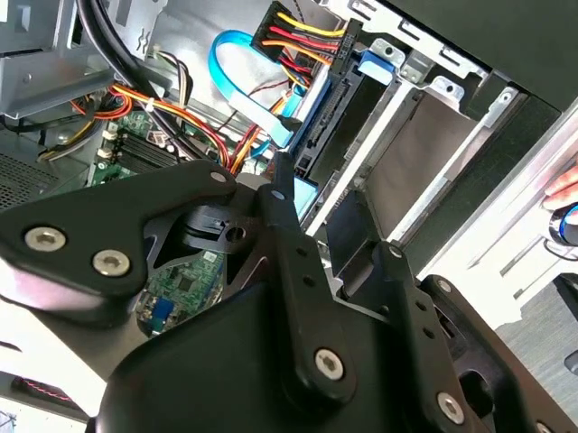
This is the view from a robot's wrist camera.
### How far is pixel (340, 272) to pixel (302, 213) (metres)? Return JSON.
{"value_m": 0.08}

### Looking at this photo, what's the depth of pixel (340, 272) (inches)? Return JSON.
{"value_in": 5}

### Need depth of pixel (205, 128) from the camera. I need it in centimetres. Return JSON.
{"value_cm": 26}

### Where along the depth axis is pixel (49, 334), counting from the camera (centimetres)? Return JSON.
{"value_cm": 6}

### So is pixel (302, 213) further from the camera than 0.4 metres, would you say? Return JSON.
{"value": false}

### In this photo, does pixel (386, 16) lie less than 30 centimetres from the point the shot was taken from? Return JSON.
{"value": true}

